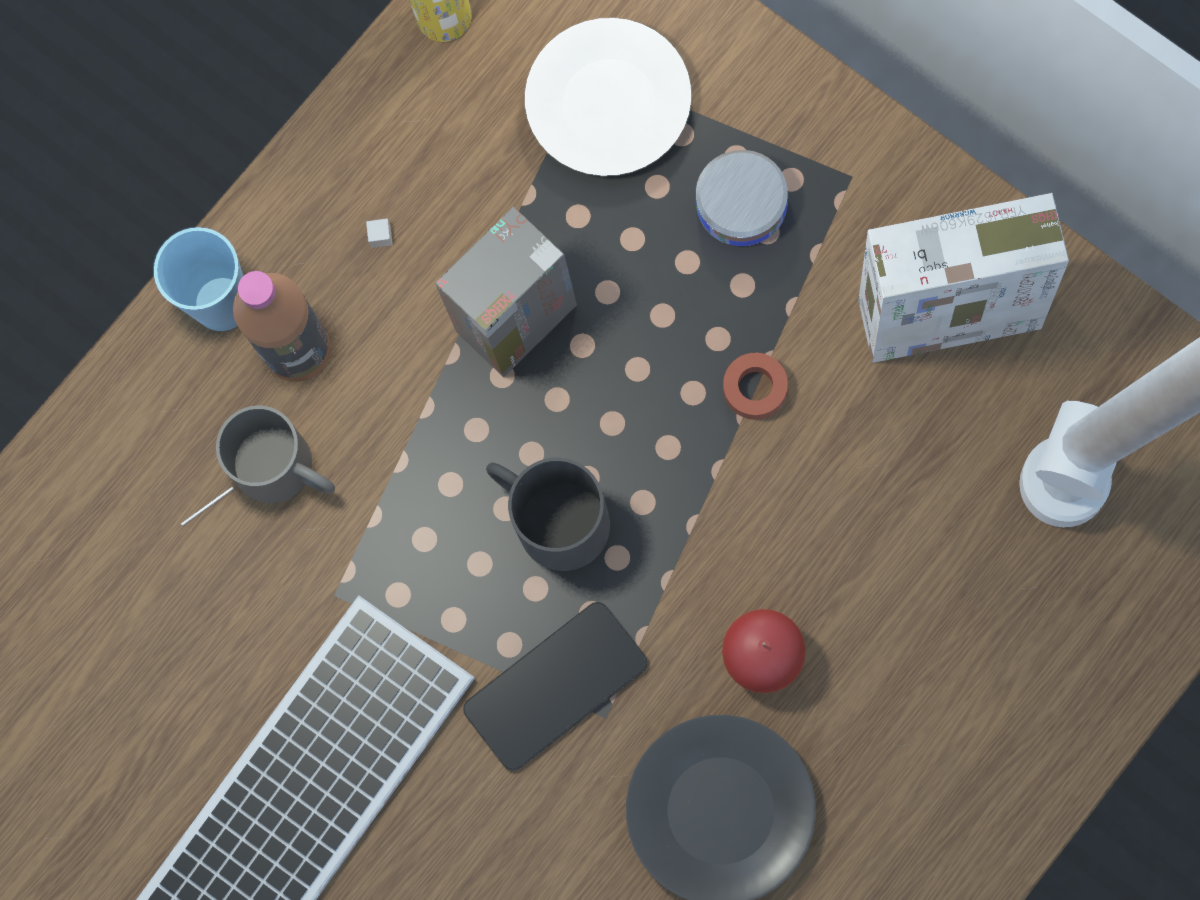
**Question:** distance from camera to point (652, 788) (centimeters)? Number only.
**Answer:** 226

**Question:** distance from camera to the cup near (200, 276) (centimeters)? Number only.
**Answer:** 238

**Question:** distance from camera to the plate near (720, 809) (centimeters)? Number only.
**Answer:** 226

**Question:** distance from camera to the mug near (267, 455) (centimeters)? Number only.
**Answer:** 236

